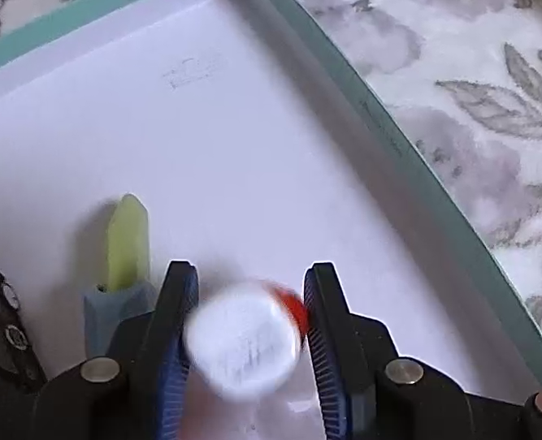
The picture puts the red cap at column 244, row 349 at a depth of ten centimetres.
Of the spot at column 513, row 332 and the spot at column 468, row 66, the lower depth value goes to the spot at column 513, row 332.
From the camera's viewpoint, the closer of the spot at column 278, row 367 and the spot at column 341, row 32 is the spot at column 278, row 367.
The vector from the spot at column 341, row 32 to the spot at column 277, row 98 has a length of five centimetres.
